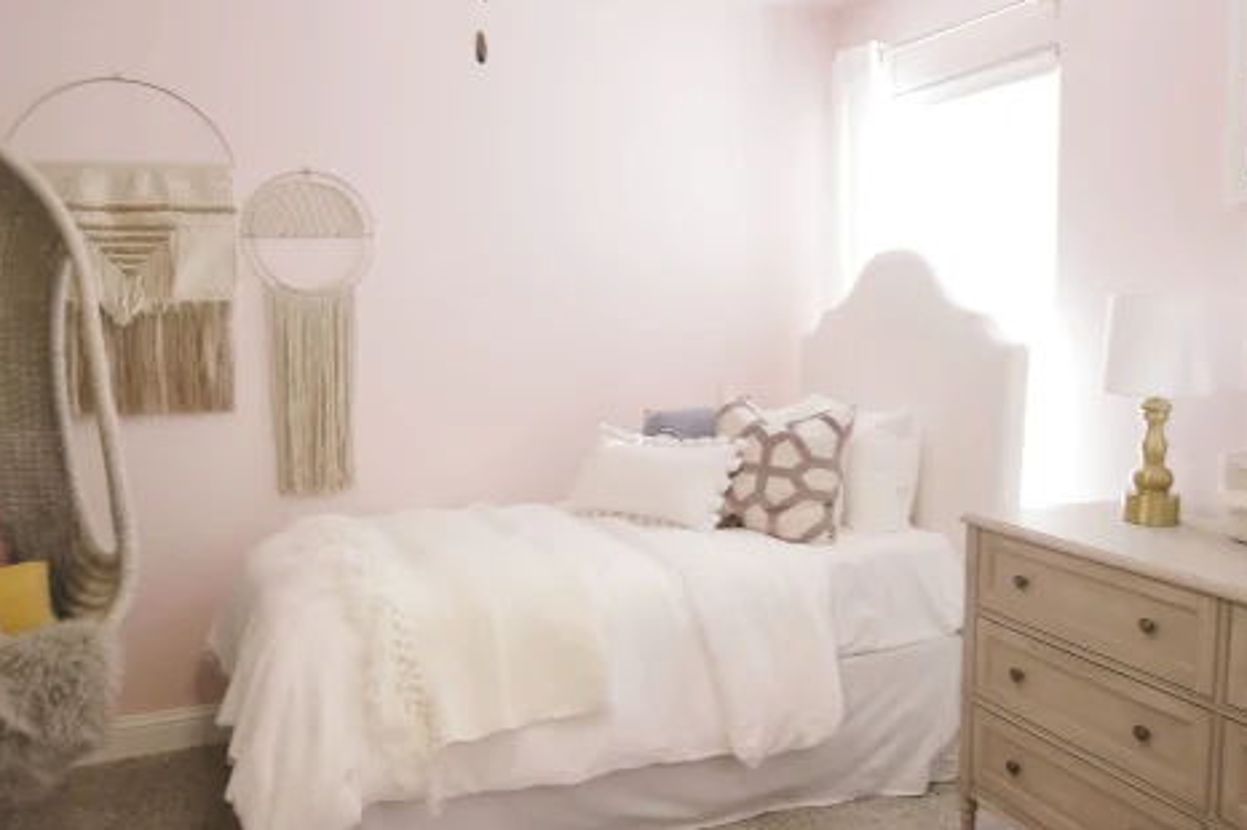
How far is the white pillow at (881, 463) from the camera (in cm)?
294.1
